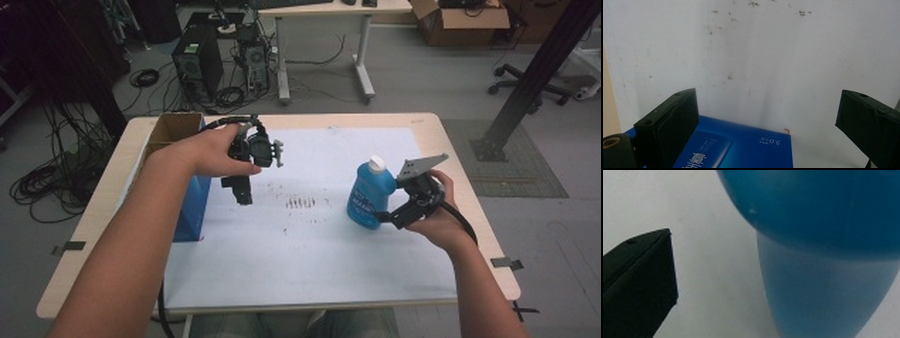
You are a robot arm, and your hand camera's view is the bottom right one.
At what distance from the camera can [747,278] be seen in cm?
19.3

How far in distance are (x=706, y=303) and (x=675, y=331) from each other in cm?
2.2

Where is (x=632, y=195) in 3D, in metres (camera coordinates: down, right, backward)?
(-0.042, -0.083, -0.229)

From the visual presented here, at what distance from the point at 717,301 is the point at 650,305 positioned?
0.106m

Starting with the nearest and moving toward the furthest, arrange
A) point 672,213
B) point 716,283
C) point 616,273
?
point 616,273 < point 716,283 < point 672,213

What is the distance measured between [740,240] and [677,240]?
0.135ft

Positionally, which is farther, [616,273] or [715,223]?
[715,223]

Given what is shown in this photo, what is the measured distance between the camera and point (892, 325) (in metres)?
0.169

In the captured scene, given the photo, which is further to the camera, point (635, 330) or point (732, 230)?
point (732, 230)

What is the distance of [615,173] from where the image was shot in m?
0.239

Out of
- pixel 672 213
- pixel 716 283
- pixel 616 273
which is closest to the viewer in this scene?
pixel 616 273

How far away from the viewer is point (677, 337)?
18.6 centimetres

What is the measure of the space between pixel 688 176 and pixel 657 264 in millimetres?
153

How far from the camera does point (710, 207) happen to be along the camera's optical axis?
216 mm

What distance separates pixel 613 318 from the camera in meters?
0.070

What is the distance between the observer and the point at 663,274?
0.093 meters

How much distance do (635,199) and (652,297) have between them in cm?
16.0

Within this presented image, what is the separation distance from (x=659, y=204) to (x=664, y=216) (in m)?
0.011

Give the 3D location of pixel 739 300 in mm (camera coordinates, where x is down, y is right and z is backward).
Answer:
(27, -6, -189)

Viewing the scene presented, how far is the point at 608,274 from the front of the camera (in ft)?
0.240

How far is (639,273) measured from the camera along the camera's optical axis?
79 mm

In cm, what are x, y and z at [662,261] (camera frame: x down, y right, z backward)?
(0.2, -2.4, -9.2)
